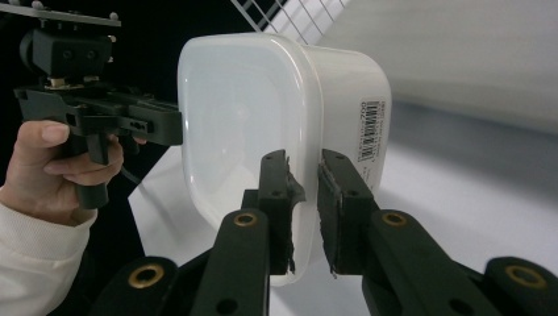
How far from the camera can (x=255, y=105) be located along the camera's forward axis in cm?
13.2

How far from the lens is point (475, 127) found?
204 millimetres

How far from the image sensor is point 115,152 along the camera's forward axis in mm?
243

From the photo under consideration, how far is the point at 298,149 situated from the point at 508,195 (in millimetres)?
153

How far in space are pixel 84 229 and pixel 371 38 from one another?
14.21 inches

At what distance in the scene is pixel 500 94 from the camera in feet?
0.63

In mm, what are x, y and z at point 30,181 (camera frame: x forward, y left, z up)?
(226, 197, -19)

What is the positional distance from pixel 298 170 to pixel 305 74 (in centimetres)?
3.3

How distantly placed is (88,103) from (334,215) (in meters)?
0.19

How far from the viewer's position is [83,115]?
0.18m

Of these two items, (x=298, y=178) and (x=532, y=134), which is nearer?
(x=298, y=178)

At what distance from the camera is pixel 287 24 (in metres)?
0.48

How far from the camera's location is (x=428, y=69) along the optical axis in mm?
239

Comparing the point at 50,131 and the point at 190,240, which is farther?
the point at 190,240

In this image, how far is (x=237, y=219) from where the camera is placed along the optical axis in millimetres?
67

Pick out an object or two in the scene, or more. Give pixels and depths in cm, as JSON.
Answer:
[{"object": "container", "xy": [250, 112], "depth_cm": 13.9}]

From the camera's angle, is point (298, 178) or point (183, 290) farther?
point (298, 178)

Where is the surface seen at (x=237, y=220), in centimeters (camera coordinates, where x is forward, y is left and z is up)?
(6.6, 0.9, -1.5)
